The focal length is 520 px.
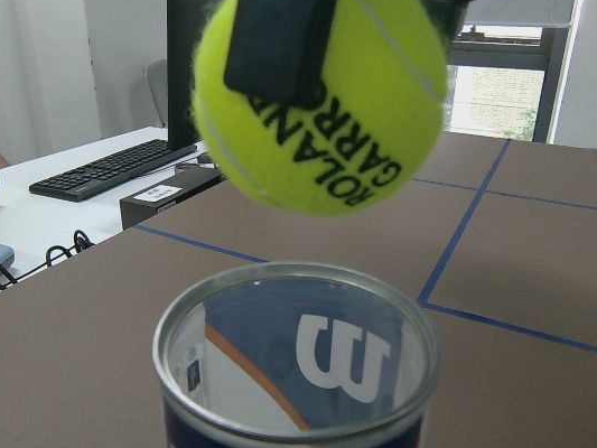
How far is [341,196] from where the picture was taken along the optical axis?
11.4 centimetres

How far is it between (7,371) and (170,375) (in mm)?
388

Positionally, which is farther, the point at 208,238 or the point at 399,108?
the point at 208,238

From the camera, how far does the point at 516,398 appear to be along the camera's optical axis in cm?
42.3

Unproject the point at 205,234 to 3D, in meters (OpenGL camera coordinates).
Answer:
(-0.125, -0.014, -0.697)

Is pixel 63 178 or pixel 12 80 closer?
pixel 63 178

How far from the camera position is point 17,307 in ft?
1.732

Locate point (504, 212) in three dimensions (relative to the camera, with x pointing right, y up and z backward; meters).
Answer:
(0.311, 0.018, -0.788)

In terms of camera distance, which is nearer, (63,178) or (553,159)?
(553,159)

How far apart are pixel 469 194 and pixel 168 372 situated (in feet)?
2.611

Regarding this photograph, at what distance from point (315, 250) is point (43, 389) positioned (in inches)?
13.54

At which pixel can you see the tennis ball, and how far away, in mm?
[367,93], 100 mm

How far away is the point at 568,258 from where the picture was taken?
651 millimetres

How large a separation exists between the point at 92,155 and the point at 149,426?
1129 millimetres

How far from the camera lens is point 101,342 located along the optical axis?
0.479m

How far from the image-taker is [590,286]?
58.8 centimetres

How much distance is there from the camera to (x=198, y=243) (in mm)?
671

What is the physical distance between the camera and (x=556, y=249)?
0.674m
